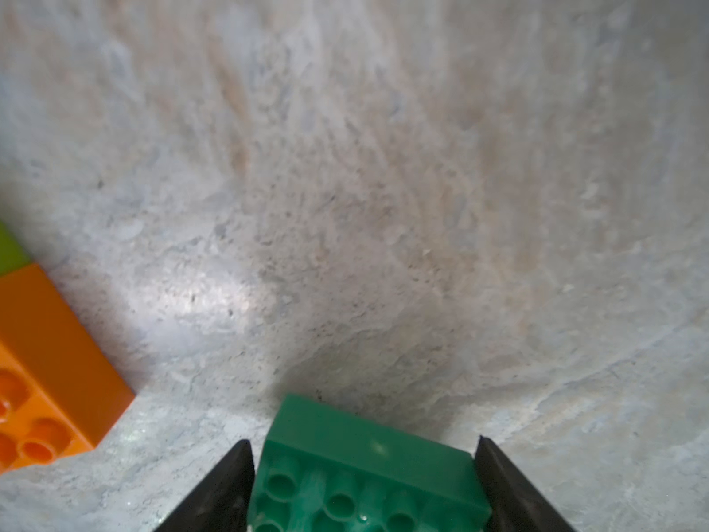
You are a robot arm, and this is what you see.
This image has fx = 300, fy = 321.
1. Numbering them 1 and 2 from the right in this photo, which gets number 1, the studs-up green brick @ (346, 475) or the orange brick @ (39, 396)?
the studs-up green brick
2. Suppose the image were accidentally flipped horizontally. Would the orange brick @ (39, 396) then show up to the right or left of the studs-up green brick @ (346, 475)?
right
